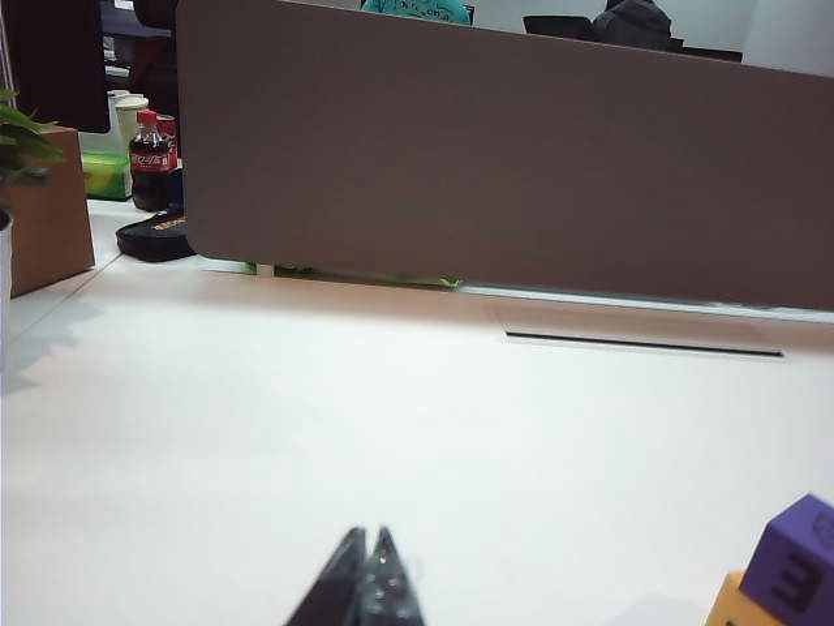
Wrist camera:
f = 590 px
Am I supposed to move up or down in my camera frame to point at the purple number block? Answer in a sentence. Nudge it down.
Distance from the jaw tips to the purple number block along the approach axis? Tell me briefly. 145 mm or so.
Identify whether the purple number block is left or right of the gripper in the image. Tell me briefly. Should be right.
